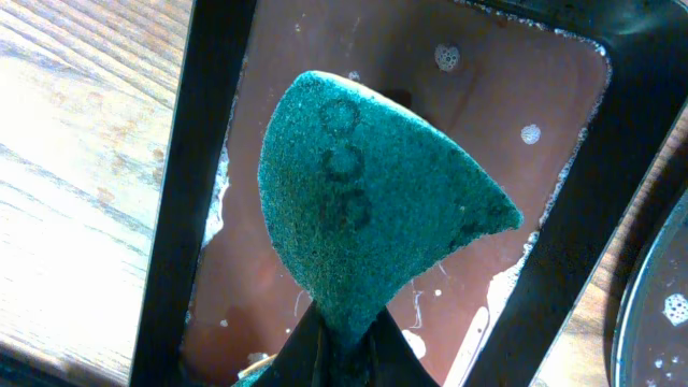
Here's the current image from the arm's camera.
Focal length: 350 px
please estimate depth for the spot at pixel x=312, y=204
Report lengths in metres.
Depth: 0.078 metres.

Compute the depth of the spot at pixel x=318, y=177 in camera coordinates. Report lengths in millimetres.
77 millimetres.

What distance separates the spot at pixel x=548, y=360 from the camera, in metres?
I'd estimate 0.205 metres.

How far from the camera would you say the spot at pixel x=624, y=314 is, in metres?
It's 0.190 metres away.

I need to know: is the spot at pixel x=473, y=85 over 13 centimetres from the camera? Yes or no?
yes

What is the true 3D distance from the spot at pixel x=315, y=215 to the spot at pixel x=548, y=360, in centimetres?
Roughly 20.3 centimetres in a straight line.

